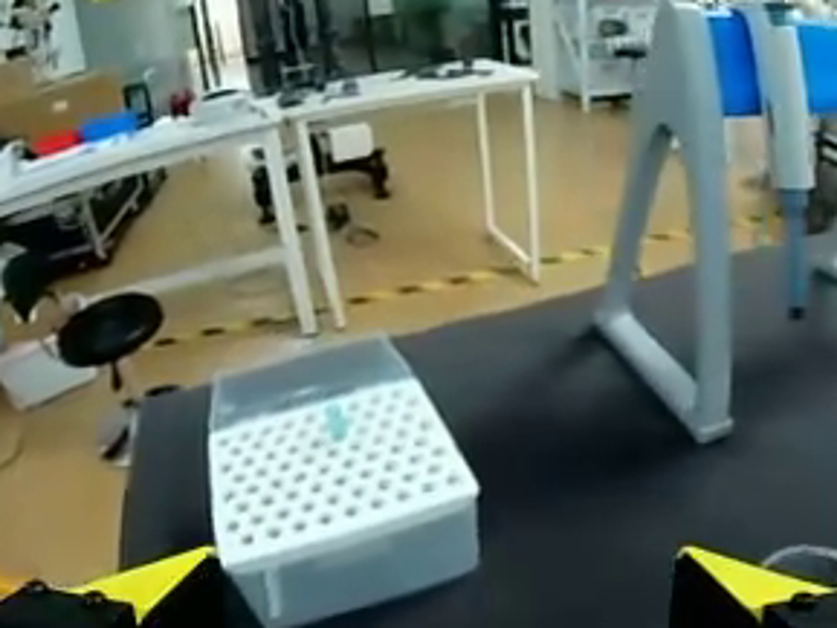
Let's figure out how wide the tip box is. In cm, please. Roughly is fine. 13 cm
